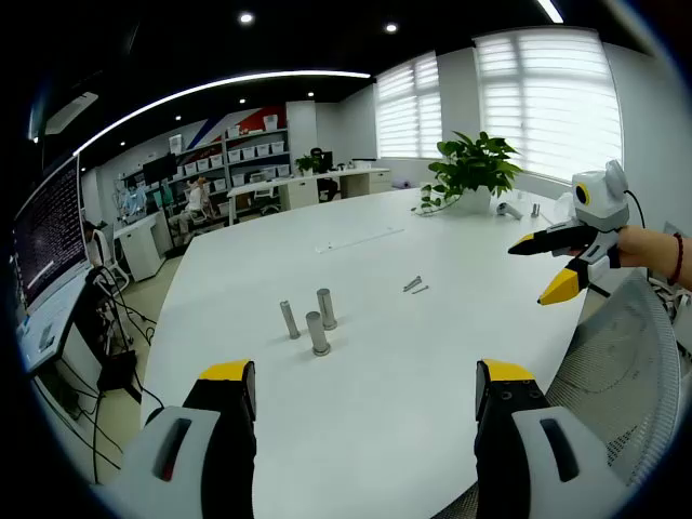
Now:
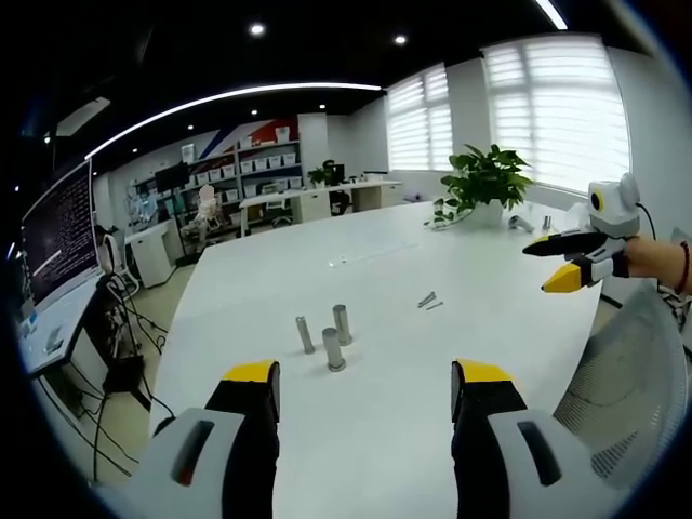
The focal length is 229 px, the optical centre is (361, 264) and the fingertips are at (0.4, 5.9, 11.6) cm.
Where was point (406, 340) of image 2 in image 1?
[391, 324]
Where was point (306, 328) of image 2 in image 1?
[291, 313]
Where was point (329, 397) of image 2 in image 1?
[313, 381]
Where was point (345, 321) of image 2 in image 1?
[329, 305]
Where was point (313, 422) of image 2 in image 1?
[297, 407]
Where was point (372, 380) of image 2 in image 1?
[357, 364]
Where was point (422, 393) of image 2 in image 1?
[408, 377]
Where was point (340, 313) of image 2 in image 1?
[323, 297]
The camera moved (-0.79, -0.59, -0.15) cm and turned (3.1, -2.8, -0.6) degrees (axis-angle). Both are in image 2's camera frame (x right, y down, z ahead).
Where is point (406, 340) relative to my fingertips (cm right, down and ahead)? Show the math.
Match in image 1: (391, 324)
Lens distortion: small
Without the rotation = (391, 324) rotated by (-3.1, 2.8, 0.6) degrees = (402, 338)
Parallax in x = 402 - 406 = -4 px, too small to triangulate
Depth: about 34.0 cm
Right of the camera: about 6.9 cm
Down from the camera: about 11.9 cm
Offset = (right, down, depth) - fingertips = (6.9, 11.9, 34.0) - (0.4, 5.9, 11.6) = (6.5, 6.0, 22.4) cm
Would the fingertips close on that exact spot? no
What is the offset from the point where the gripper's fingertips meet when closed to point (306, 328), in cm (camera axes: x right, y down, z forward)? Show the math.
Match in image 1: (291, 313)
Lens distortion: small
Without the rotation = (291, 313) rotated by (-3.1, 2.8, 0.6) degrees = (302, 325)
Parallax in x = 302 - 306 = -4 px, too small to triangulate
Depth: about 31.6 cm
Right of the camera: about -7.9 cm
Down from the camera: about 9.4 cm
Offset = (right, down, depth) - fingertips = (-7.9, 9.4, 31.6) - (0.4, 5.9, 11.6) = (-8.3, 3.5, 20.0) cm
Would the fingertips close on that exact spot? no
